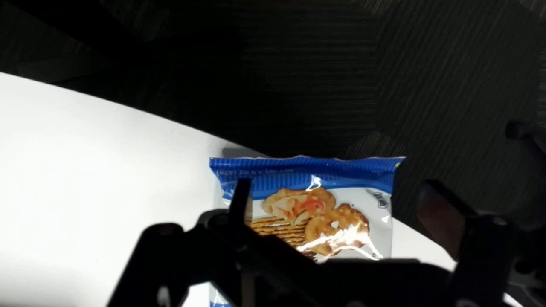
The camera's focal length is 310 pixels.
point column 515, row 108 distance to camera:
100.3 centimetres.
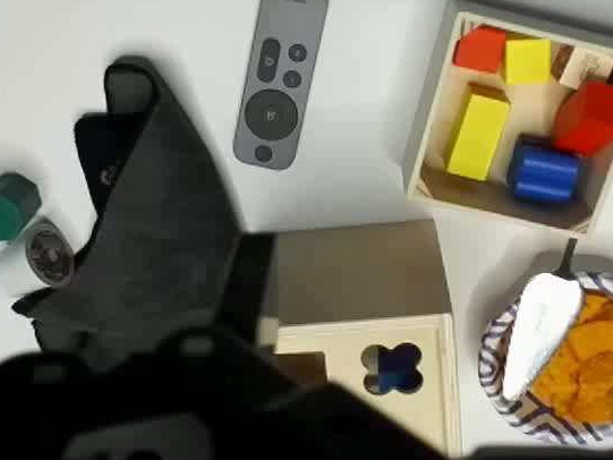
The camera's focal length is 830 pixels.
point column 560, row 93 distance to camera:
58.7 centimetres.
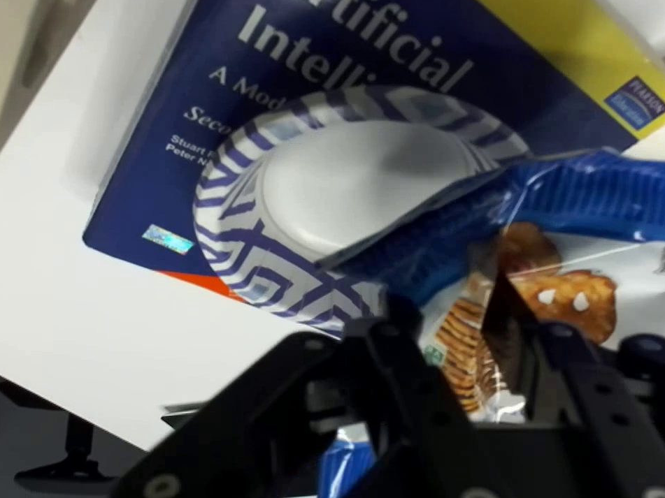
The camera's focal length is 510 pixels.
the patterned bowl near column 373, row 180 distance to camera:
22.8 centimetres.
